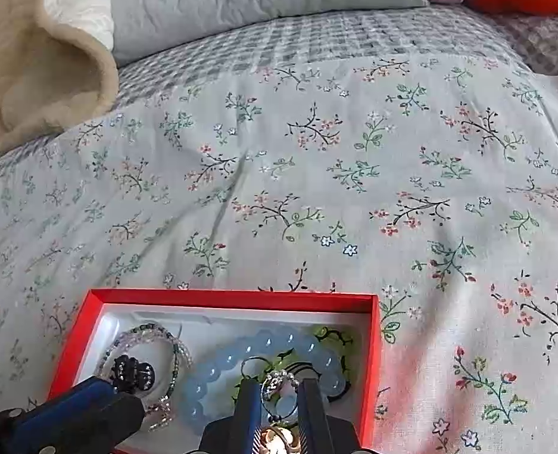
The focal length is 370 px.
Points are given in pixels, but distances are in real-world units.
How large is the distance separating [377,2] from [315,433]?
2.147ft

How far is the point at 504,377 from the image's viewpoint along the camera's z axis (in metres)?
0.159

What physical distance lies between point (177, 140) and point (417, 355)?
0.332 meters

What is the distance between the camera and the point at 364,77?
1.160ft

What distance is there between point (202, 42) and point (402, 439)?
0.683 metres

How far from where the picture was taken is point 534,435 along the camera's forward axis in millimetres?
133

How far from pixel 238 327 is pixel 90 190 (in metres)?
0.360

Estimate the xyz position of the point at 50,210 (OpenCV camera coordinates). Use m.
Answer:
(-0.325, -0.038, 0.456)

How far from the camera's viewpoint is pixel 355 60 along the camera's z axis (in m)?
0.370

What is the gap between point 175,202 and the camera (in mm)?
364

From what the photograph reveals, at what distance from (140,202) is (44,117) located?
0.301 metres

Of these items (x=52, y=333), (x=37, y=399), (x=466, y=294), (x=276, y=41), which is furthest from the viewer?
(x=276, y=41)

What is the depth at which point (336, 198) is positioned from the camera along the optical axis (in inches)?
11.33

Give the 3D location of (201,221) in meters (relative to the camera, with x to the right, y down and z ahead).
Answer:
(-0.065, -0.005, 0.308)

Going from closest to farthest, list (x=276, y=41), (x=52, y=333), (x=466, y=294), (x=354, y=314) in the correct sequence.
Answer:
(x=354, y=314)
(x=466, y=294)
(x=52, y=333)
(x=276, y=41)

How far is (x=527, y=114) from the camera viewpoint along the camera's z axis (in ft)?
0.955

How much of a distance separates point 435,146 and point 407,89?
0.233 feet

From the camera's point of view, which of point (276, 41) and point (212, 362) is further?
point (276, 41)

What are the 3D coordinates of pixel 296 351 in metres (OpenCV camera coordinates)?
(0.008, 0.057, 0.162)

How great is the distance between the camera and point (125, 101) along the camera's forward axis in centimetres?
47.5

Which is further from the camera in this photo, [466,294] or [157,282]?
[157,282]

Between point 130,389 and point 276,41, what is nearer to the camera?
point 130,389

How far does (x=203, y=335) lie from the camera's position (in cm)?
19.0
